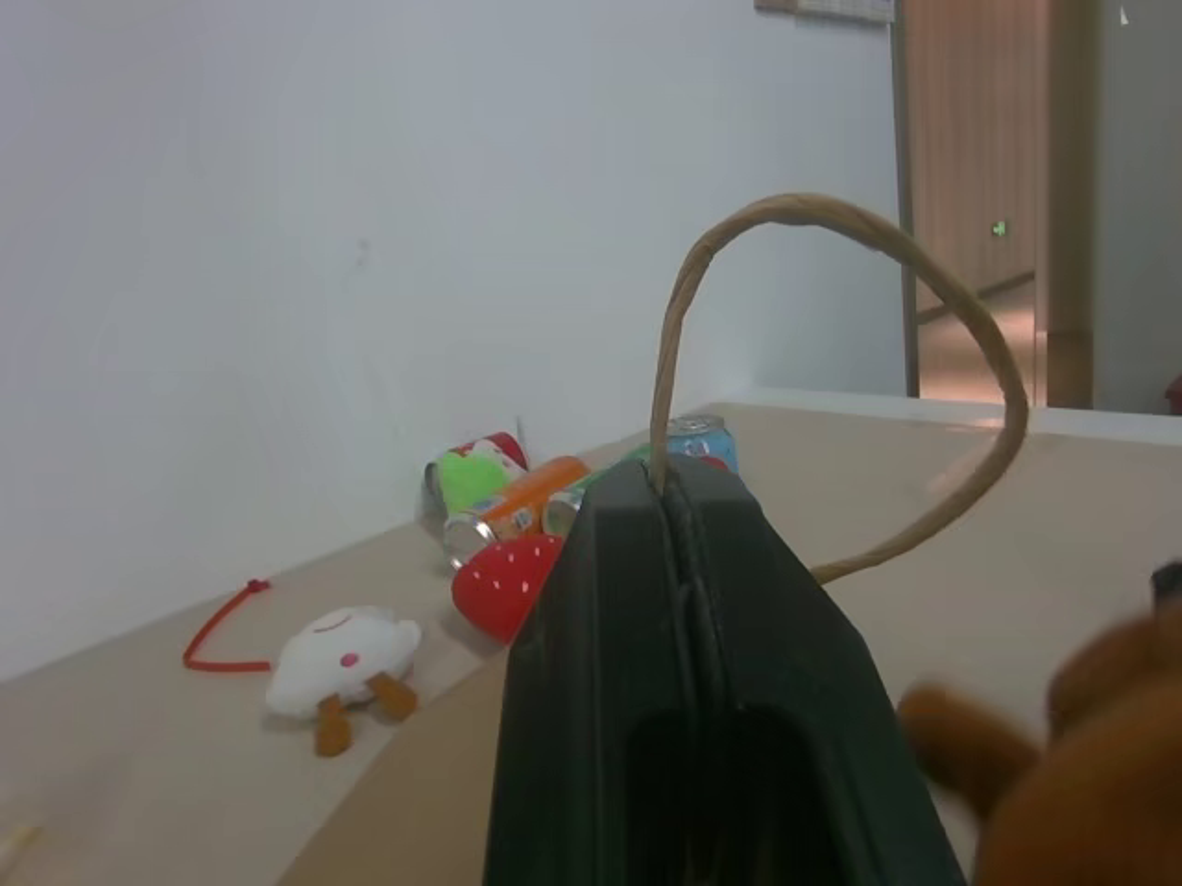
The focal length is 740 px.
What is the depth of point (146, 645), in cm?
55.1
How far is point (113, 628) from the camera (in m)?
0.57
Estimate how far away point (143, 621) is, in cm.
58.3
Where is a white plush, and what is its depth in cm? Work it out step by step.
Location: (355, 645)
Edges: (272, 680), (420, 634)
Span in pixels = √((420 − 272)² + (680 − 634)²) = 155 px
Actual span ≈ 8.6 cm
Depth = focal length × actual span / span in pixels = 740 × 8.6 / 155 = 41.1 cm
